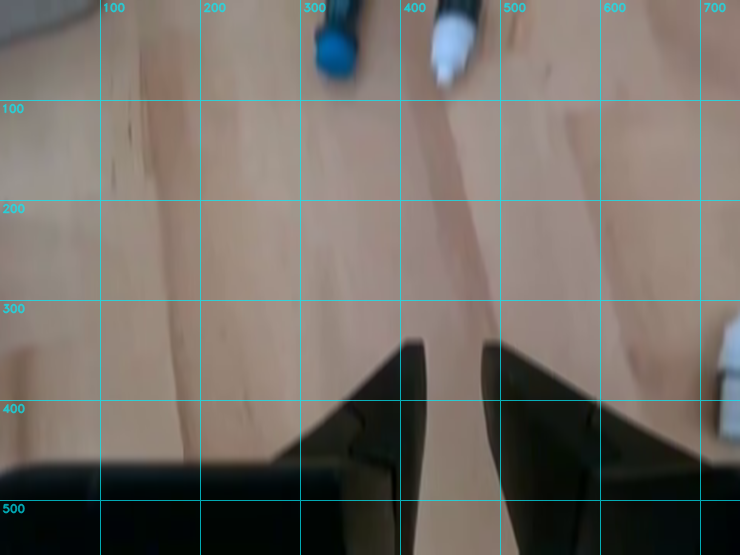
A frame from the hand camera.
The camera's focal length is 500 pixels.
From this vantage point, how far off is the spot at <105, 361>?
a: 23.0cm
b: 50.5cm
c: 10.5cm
a

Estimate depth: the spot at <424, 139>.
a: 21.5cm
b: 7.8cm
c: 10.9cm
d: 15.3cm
a

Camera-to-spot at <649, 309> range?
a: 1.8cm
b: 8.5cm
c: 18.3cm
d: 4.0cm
c

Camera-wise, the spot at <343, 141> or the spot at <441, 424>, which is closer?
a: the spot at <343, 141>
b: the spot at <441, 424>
b

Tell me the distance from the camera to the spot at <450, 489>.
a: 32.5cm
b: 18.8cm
b

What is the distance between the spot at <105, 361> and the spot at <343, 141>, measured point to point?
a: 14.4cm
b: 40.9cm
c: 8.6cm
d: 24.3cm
a

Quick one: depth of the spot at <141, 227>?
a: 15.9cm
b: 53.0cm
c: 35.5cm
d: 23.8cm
d

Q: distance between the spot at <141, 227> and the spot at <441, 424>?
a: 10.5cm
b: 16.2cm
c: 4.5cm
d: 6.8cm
b

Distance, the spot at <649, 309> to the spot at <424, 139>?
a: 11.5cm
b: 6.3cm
a

